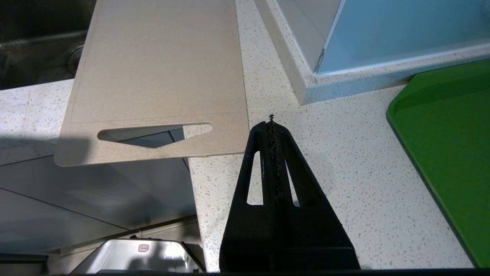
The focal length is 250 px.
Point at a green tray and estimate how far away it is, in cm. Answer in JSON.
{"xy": [452, 153], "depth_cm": 34.8}
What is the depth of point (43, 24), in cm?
65.1
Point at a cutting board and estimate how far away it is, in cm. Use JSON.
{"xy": [161, 68], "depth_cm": 38.3}
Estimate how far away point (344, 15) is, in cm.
25.5
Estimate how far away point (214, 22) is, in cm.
44.4
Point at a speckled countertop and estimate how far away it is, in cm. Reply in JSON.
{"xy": [345, 160], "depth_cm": 32.9}
